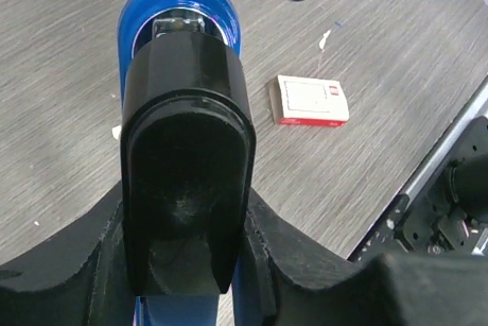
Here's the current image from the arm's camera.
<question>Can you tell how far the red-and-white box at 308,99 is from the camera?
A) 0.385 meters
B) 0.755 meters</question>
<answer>A)</answer>
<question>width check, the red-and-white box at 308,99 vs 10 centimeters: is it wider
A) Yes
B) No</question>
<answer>B)</answer>
